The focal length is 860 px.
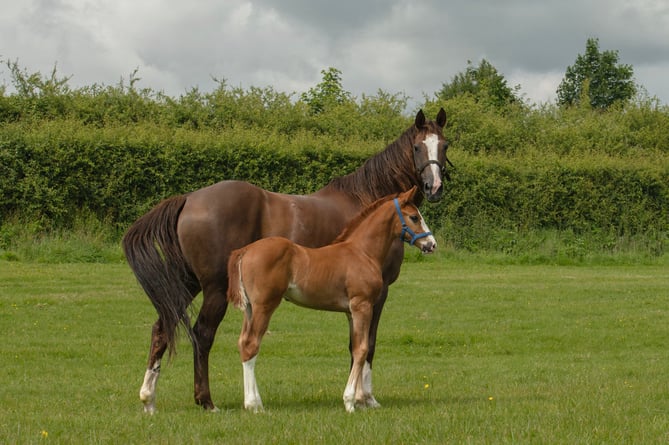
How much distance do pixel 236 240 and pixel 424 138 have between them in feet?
7.32

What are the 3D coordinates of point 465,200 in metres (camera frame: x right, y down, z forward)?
(3.61, -0.61, 23.56)

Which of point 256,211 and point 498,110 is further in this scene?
point 498,110

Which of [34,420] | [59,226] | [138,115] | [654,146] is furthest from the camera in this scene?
[654,146]

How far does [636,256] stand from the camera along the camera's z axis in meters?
24.4

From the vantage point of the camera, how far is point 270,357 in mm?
12258

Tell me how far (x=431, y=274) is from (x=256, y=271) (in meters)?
13.1

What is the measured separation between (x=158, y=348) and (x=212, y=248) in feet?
3.44

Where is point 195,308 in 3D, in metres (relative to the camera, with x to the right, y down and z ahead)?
(-1.34, 0.83, 8.25)

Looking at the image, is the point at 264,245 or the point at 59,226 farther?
the point at 59,226

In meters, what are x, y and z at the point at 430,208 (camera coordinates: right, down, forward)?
(2.60, -0.38, 23.16)

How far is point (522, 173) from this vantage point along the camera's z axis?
24.4 metres

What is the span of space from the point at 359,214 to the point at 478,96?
32435 mm

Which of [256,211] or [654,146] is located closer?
[256,211]

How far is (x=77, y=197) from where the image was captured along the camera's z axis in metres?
20.9

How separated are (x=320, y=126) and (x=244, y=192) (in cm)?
1939

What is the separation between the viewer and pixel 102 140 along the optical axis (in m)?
20.9

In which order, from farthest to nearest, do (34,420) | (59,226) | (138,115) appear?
1. (138,115)
2. (59,226)
3. (34,420)

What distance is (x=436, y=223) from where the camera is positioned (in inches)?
921

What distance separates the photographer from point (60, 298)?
50.6ft

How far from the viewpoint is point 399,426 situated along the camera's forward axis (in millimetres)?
6449

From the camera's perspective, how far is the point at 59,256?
797 inches

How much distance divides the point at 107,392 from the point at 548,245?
1722cm
